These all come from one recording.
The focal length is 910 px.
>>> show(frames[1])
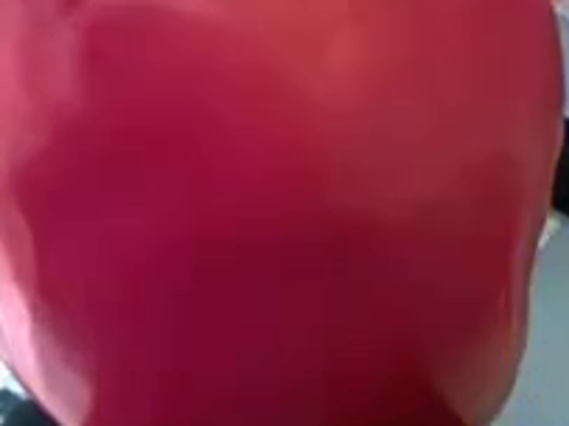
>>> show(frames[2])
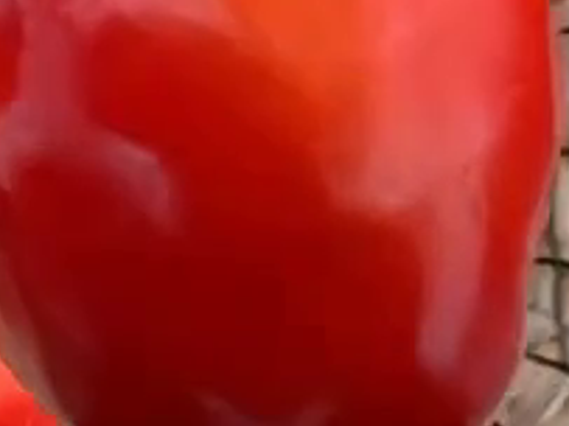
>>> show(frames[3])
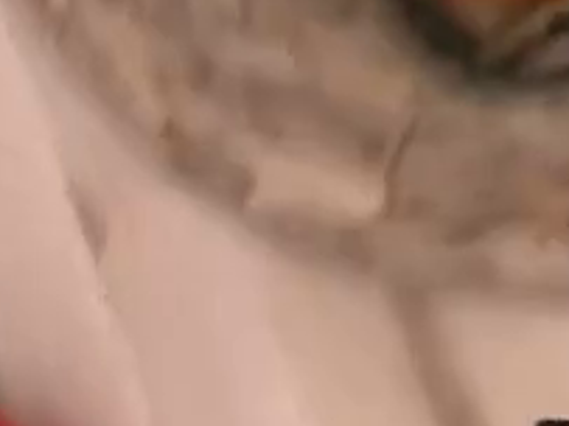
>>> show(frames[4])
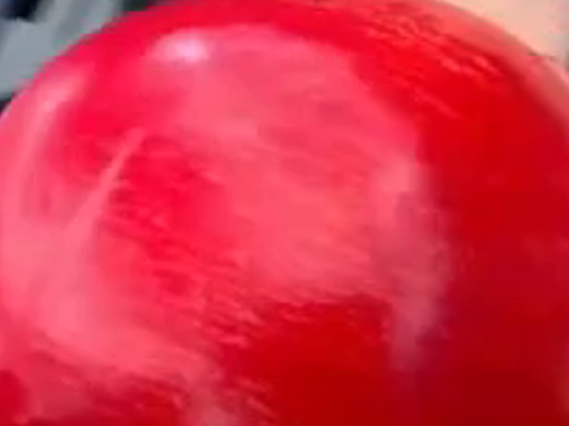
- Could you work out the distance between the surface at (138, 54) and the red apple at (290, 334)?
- 3.0 cm
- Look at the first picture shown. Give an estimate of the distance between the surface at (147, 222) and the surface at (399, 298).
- 2.1 cm
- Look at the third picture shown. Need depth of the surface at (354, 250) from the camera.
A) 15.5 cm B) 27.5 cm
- B) 27.5 cm
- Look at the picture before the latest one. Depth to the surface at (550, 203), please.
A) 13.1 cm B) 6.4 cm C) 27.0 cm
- C) 27.0 cm
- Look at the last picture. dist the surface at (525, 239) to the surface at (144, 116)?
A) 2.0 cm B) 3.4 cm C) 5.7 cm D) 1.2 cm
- B) 3.4 cm
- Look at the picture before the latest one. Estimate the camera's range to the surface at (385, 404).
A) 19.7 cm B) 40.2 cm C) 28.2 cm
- C) 28.2 cm
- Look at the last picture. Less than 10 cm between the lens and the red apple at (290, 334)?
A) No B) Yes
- B) Yes
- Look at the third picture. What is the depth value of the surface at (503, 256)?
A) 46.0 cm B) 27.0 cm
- B) 27.0 cm
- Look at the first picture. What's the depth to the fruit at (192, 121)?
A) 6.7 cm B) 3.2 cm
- A) 6.7 cm
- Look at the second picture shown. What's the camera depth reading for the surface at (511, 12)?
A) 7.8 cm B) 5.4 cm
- A) 7.8 cm
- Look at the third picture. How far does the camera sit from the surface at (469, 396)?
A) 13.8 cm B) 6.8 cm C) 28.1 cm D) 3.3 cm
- C) 28.1 cm
